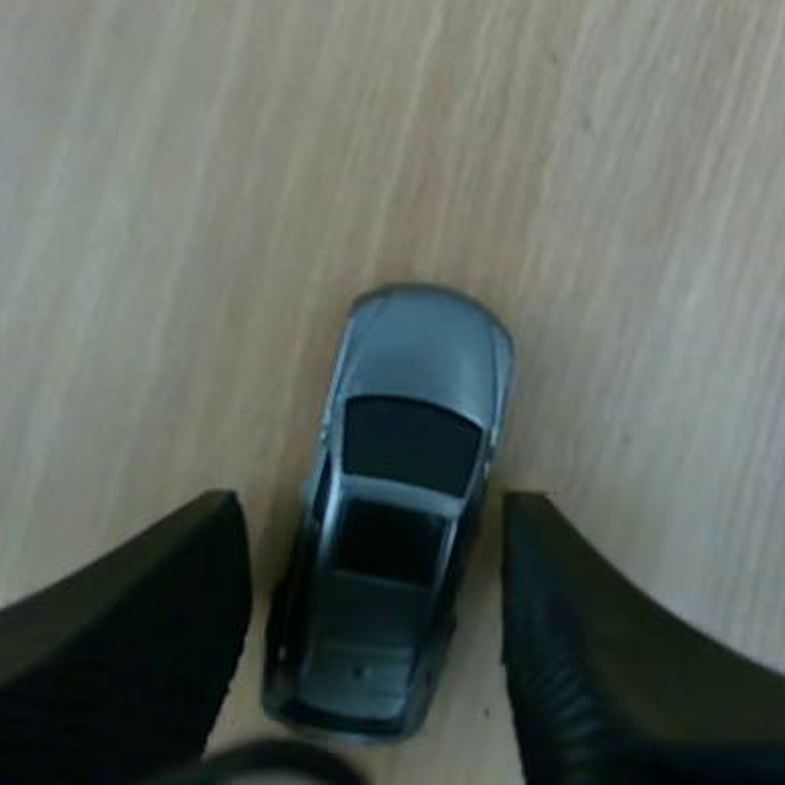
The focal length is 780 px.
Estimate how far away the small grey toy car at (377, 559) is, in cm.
10.9
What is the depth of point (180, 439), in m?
0.126
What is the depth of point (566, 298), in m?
0.131
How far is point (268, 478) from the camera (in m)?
0.127
